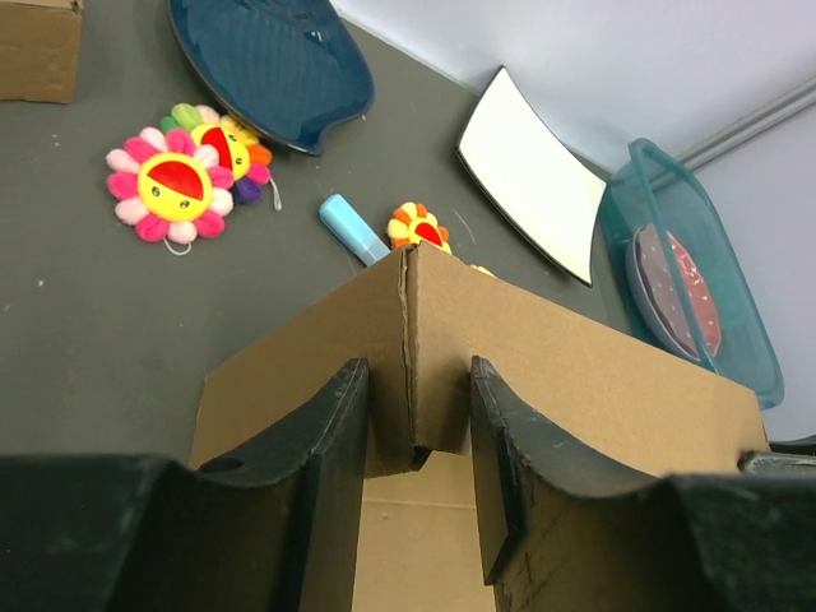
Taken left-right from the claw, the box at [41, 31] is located 0.183 metres left.
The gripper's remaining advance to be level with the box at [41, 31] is 0.172 metres.
